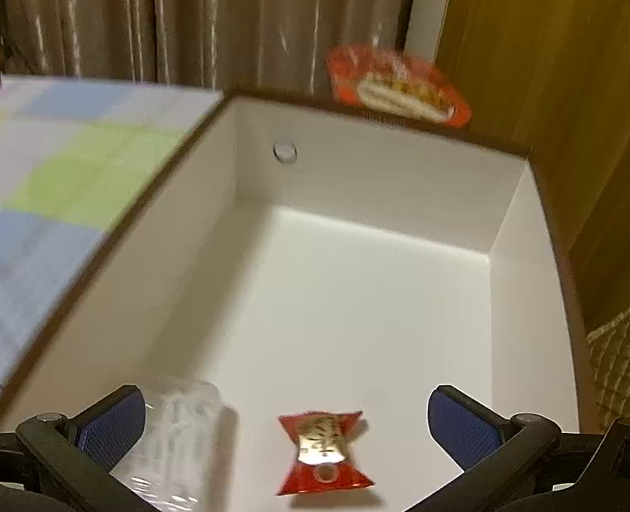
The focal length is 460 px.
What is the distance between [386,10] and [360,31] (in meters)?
0.10

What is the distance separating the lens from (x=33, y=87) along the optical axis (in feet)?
1.89

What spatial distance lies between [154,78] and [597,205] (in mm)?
1384

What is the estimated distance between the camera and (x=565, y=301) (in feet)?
0.74

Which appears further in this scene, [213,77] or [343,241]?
[213,77]

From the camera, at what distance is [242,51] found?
1.40 metres

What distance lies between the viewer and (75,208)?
0.40 metres

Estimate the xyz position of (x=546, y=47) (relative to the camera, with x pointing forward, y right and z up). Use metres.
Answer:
(0.481, 0.283, 0.253)

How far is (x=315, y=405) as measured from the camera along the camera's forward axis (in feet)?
0.94

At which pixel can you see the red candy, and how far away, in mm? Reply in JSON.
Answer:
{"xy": [324, 451], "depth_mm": 229}

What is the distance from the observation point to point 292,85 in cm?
144.2

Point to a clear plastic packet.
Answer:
(173, 445)

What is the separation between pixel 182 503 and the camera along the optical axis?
0.21 metres

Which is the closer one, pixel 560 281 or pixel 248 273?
pixel 560 281

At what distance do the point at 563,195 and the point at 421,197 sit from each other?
36.7 centimetres

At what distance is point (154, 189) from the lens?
9.98 inches

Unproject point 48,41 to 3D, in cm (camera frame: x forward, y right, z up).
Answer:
(138.0, -94.7, 79.6)

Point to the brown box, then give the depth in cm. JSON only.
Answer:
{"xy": [383, 295], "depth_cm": 35.7}

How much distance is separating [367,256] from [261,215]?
0.10m

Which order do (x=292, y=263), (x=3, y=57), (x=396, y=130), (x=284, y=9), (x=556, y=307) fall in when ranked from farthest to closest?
(x=284, y=9) > (x=3, y=57) > (x=292, y=263) > (x=396, y=130) > (x=556, y=307)
